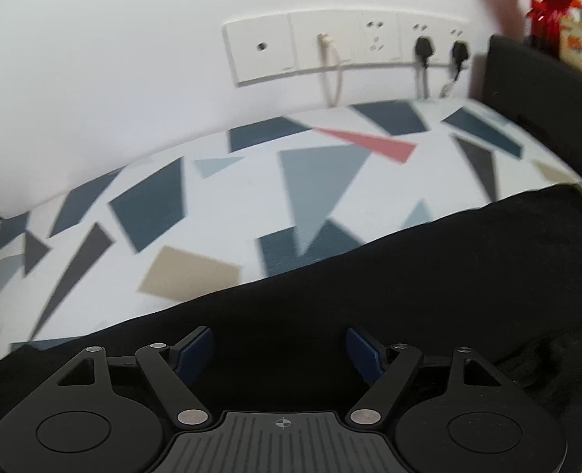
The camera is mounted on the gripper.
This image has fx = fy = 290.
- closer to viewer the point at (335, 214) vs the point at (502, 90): the point at (335, 214)
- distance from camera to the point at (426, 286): 17.2 cm
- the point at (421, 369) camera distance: 8.0 cm
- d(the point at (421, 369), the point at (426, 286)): 10.2 cm
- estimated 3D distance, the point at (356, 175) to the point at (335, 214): 6.1 cm
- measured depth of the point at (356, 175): 27.8 cm
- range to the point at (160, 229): 25.5 cm
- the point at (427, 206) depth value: 23.9 cm
